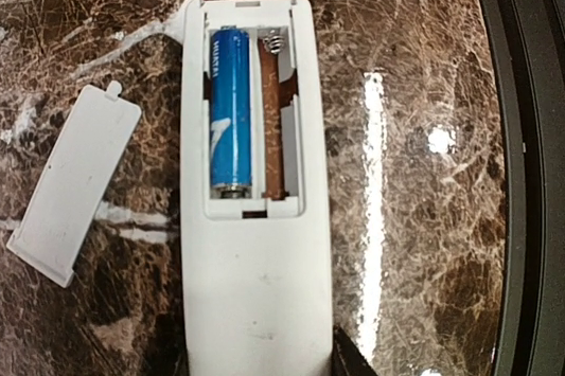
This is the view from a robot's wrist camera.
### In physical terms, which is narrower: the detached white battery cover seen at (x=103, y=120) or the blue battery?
The blue battery

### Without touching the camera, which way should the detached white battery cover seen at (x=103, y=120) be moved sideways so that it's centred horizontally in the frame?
Right

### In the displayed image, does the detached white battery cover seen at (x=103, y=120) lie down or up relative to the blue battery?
Down

